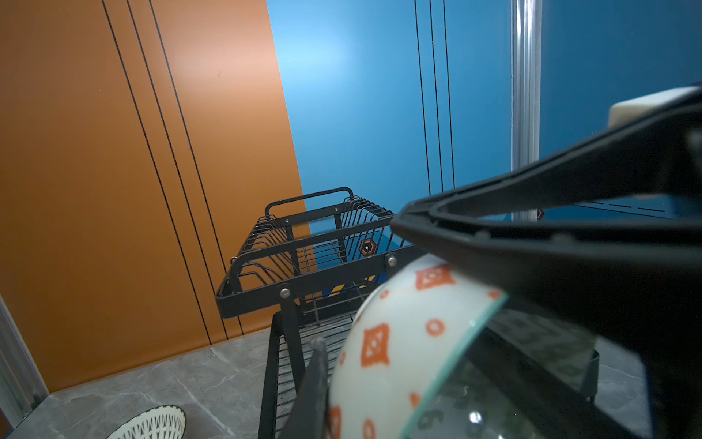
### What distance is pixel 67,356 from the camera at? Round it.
20 inches.

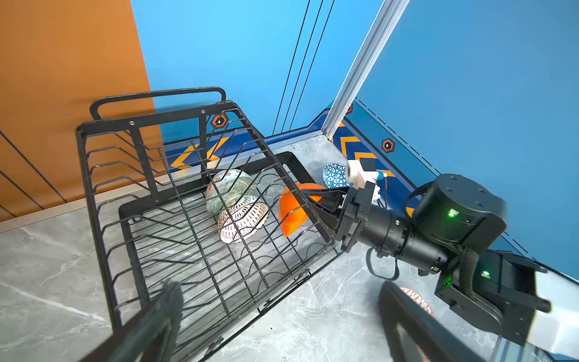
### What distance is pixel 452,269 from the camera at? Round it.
9 inches.

